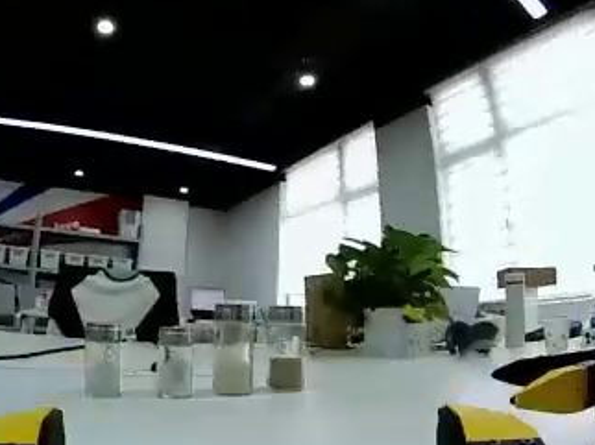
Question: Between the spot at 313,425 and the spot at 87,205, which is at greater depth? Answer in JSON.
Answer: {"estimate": "spot at 87,205"}

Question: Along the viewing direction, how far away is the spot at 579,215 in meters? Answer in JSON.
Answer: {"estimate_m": 1.92}

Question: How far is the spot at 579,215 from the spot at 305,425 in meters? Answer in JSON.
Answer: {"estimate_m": 2.35}

